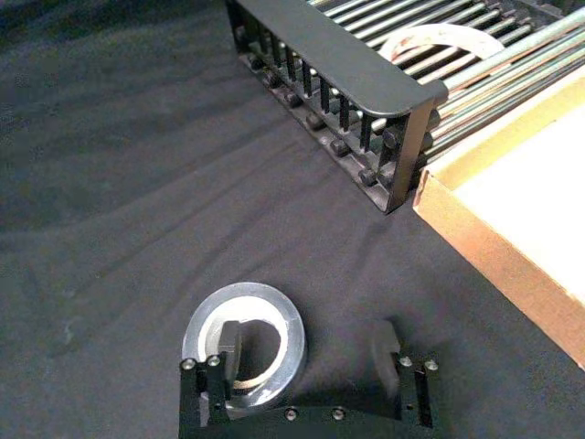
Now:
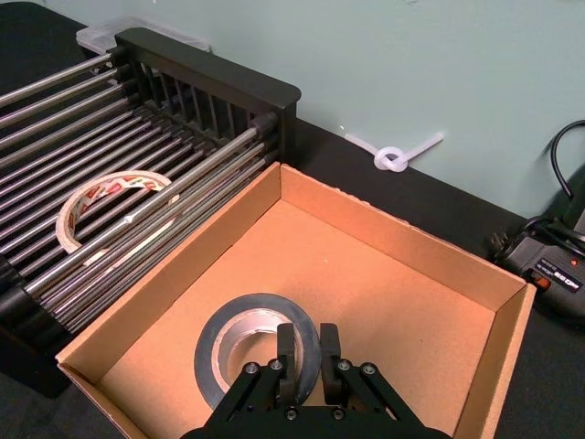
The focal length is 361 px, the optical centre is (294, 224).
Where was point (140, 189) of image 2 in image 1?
[448, 47]
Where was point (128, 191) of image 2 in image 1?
[434, 47]
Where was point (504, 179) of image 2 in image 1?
out of view
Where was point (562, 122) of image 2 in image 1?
out of view
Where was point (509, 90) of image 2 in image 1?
out of view
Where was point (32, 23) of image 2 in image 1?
out of view
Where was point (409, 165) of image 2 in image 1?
out of view
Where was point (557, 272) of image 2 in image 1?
out of view
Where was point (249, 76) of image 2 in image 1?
out of view
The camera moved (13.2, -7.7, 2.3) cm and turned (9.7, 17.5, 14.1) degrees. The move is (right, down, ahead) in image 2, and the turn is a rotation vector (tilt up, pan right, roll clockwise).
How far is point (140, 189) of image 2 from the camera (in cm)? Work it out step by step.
Match in image 1: (448, 47)
Lens distortion: small
With the camera's turn undone = (448, 47) rotated by (-9.7, -17.5, -14.1) degrees = (291, 110)
Shift in x = 291 - 140 = 151 px
Pixels from centre = 291 - 294 = -3 px
Depth = (focal length × move right - pixels from centre × move ahead) / shift = (361 × 13.2 - (-3) × 2.3) / 151 = (4765.2 - (-6.9)) / 151 = 4772.1 / 151 = 31.6 cm
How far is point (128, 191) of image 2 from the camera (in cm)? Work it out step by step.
Match in image 1: (434, 47)
Lens distortion: small
With the camera's turn undone = (434, 47) rotated by (-9.7, -17.5, -14.1) degrees = (279, 112)
Shift in x = 279 - 128 = 151 px
Pixels from centre = 279 - 294 = -15 px
Depth = (focal length × move right - pixels from centre × move ahead) / shift = (361 × 13.2 - (-15) × 2.3) / 151 = (4765.2 - (-34.5)) / 151 = 4799.7 / 151 = 31.8 cm
